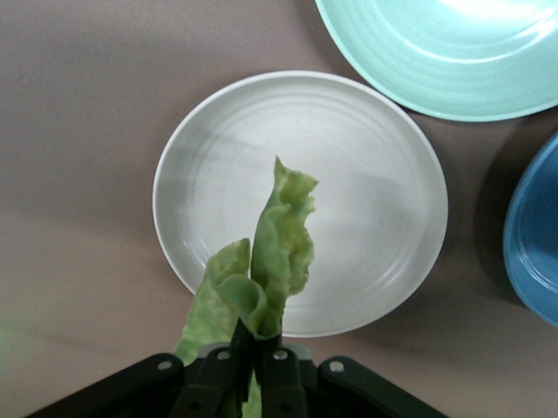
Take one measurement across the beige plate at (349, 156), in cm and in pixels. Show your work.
Real size ≈ 19.3 cm
Edges: (170, 137), (434, 262)
Apparent size = √((434 − 170)² + (262 − 137)²) = 292 px
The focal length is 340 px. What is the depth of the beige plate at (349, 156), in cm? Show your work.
Distance from the camera = focal length × real size ÷ apparent size = 340 × 19.3 ÷ 292 = 22.5 cm
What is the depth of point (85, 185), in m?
0.26
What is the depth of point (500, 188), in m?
0.23
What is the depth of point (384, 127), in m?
0.21
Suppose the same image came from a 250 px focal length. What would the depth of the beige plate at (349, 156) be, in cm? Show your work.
Distance from the camera = focal length × real size ÷ apparent size = 250 × 19.3 ÷ 292 = 16.5 cm
